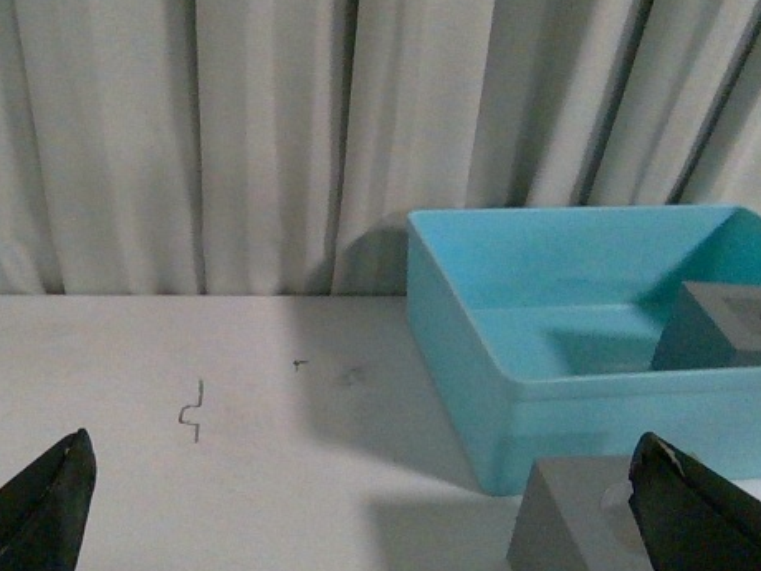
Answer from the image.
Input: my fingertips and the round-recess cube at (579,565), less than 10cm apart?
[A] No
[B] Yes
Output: [A]
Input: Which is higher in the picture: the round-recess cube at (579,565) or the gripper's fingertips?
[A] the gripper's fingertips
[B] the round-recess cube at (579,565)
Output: [A]
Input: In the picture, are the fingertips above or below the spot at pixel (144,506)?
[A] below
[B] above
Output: [B]
